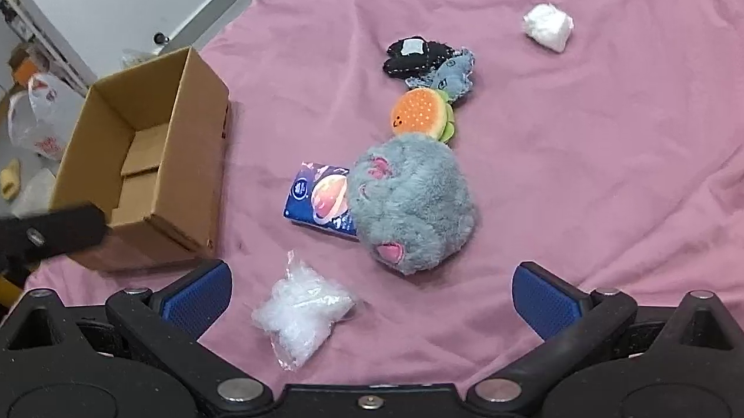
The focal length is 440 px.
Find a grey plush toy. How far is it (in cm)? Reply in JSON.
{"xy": [414, 203], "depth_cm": 26.4}
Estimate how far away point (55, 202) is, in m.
0.348
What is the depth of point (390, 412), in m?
0.053
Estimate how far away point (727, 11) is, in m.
0.333
